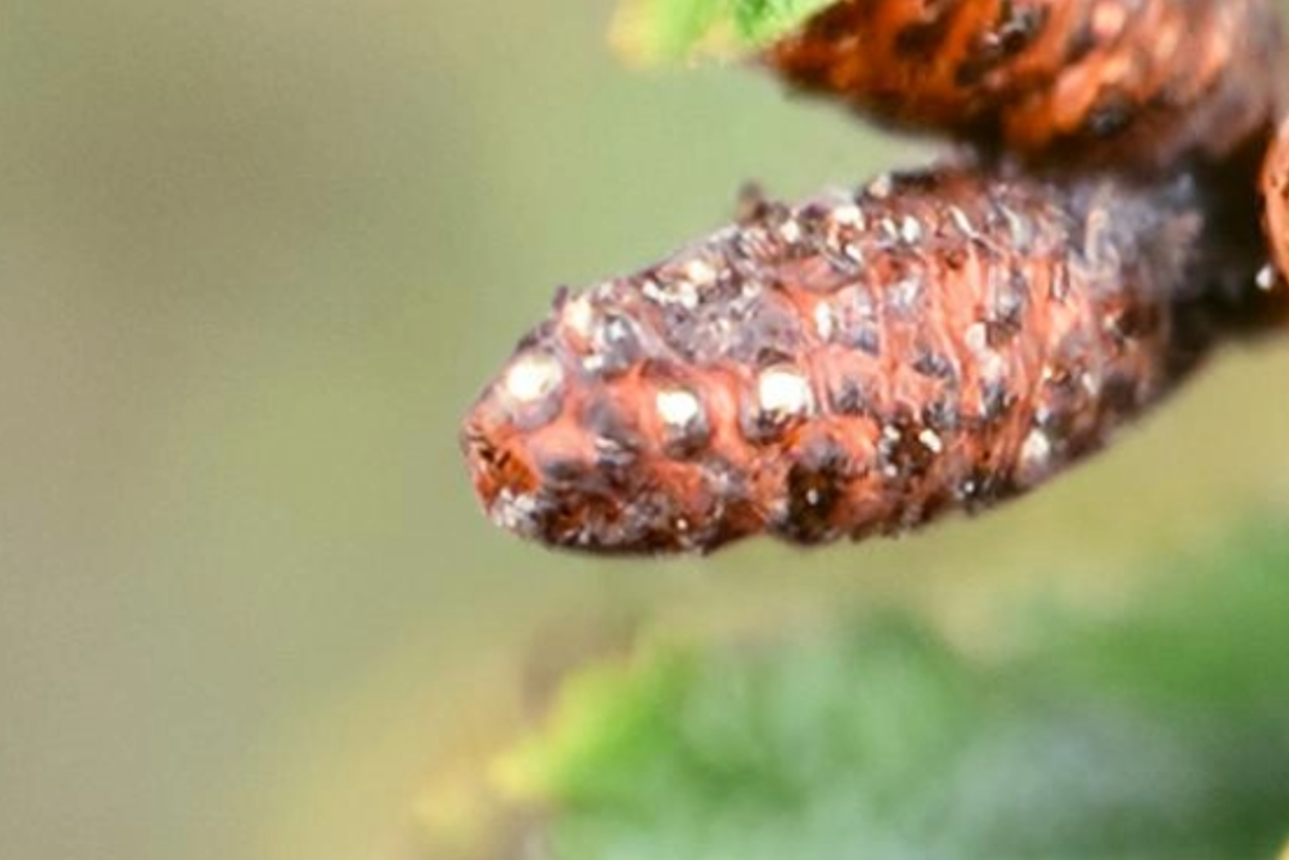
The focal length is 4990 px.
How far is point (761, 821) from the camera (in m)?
0.107
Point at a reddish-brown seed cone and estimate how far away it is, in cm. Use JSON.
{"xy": [856, 357], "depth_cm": 8.2}
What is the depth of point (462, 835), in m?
0.106
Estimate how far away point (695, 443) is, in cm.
8.0
